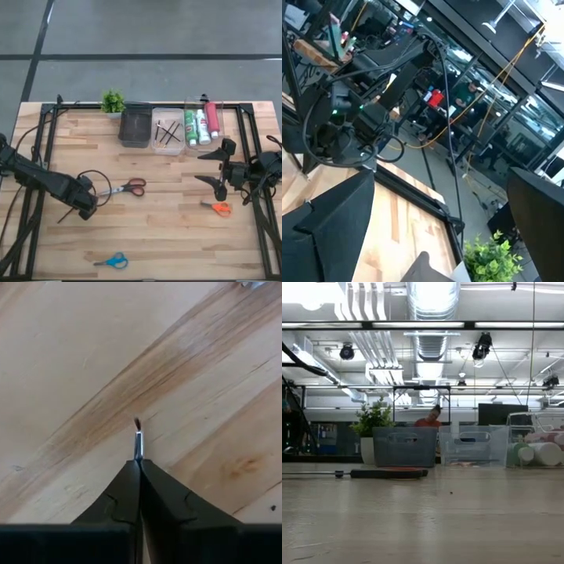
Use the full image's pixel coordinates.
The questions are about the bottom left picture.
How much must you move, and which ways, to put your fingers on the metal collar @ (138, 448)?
left by 0.0 centimetres, up by 0.8 centimetres and forward by 0.5 centimetres

